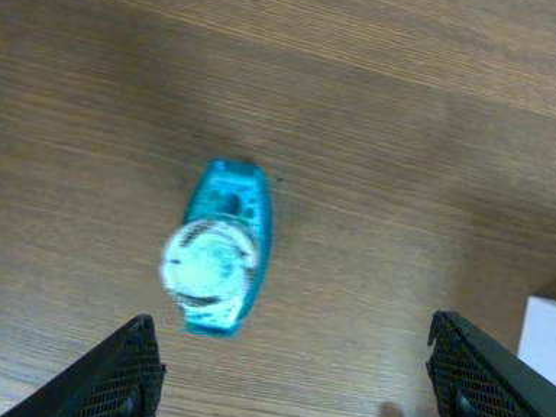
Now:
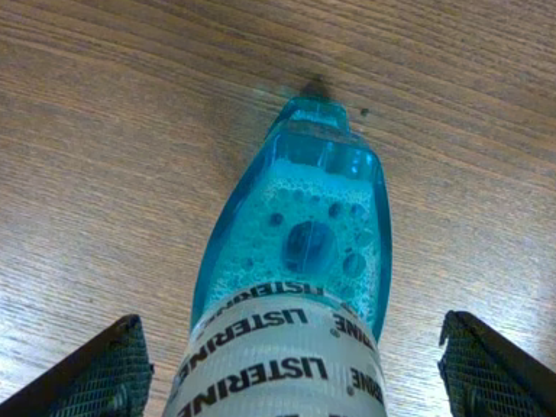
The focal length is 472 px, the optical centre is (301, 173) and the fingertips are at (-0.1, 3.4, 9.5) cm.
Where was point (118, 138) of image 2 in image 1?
[118, 205]
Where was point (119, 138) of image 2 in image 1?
[119, 205]
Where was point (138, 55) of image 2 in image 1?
[133, 151]
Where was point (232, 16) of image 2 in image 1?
[193, 125]
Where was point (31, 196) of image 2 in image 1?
[52, 249]
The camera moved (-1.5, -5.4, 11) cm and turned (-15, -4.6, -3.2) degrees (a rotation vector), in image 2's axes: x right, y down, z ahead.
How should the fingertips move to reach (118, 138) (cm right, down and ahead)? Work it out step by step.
Match in image 1: (118, 205)
Lens distortion: small
With the camera's turn undone = (118, 205) rotated by (15, 4.6, 3.2) degrees = (159, 72)
Shift in y = 72 − 138 = -66 px
Pixels from centre = 72 − 173 = -101 px
Depth = (focal length × move down − pixels from centre × move ahead) / shift = (472 × (-5.4) − (-101) × 11) / (-66) = (-2548.8 − (-1111)) / (-66) = -1437.8 / (-66) = 21.8 cm
Right of the camera = (x − centre x) × depth / focal length = (118 − 301) × 21.8 / 472 = -8.5 cm
Down from the camera = (y − centre y) × depth / focal length = (138 − 173) × 21.8 / 472 = -1.6 cm
Offset = (right, down, depth) − fingertips = (-8.5, -1.6, 21.8) − (-0.1, 3.4, 9.5) = (-8.4, -5.0, 12.3) cm
Would the fingertips close on that exact spot? no
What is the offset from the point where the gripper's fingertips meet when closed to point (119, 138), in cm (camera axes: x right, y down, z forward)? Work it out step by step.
Match in image 1: (119, 205)
Lens distortion: small
With the camera's turn undone = (119, 205) rotated by (15, 4.6, 3.2) degrees = (160, 72)
Shift in y = 72 − 138 = -66 px
Pixels from centre = 72 − 173 = -101 px
Depth = (focal length × move down − pixels from centre × move ahead) / shift = (472 × (-5.4) − (-101) × 11) / (-66) = (-2548.8 − (-1111)) / (-66) = -1437.8 / (-66) = 21.8 cm
Right of the camera = (x − centre x) × depth / focal length = (119 − 301) × 21.8 / 472 = -8.4 cm
Down from the camera = (y − centre y) × depth / focal length = (138 − 173) × 21.8 / 472 = -1.6 cm
Offset = (right, down, depth) − fingertips = (-8.4, -1.6, 21.8) − (-0.1, 3.4, 9.5) = (-8.3, -5.0, 12.3) cm
Would the fingertips close on that exact spot? no
